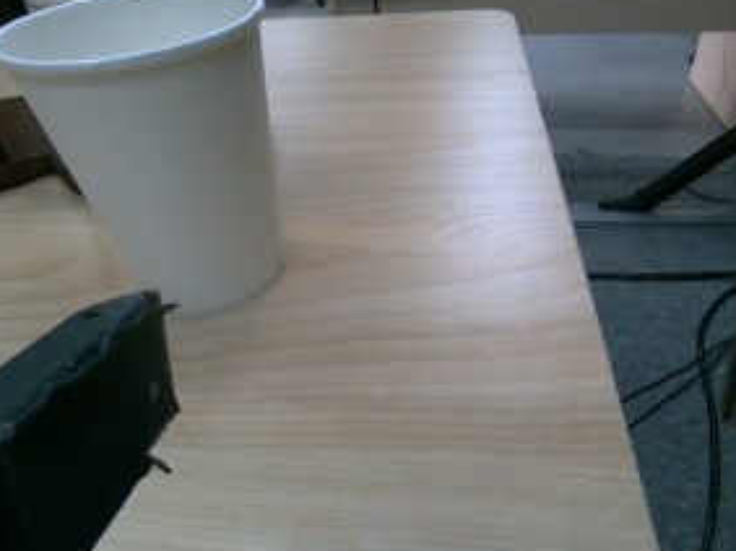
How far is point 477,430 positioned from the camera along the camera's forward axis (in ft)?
0.50

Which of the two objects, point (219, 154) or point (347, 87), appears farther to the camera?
point (347, 87)

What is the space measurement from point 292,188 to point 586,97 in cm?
190.6

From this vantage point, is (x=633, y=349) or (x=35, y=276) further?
(x=633, y=349)

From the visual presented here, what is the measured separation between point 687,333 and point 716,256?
0.27 m

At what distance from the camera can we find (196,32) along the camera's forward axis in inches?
7.70

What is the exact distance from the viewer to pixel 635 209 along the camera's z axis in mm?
1309

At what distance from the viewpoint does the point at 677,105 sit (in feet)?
5.89

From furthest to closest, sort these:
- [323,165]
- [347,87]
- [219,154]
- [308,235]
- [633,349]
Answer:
[633,349] > [347,87] > [323,165] > [308,235] > [219,154]

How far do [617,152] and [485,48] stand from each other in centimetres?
136.5

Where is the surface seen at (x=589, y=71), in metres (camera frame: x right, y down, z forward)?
(0.831, -0.767, 2.076)

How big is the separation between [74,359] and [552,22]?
1583 mm

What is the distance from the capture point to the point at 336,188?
258 mm

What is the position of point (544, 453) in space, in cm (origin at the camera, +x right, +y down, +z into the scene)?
(4.6, 4.6, 14.4)

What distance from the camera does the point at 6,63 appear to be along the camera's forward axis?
0.14 metres

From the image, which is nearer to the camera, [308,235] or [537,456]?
[537,456]

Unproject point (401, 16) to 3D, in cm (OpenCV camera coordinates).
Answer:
(2.9, -21.6, 46.9)

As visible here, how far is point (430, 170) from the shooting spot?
26.4cm

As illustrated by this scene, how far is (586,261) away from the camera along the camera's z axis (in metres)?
1.22

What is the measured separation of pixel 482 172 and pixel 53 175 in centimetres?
21.5

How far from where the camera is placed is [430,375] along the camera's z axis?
0.551 feet

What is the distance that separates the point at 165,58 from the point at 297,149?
156mm

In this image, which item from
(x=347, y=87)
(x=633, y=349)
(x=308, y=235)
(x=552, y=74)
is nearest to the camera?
(x=308, y=235)
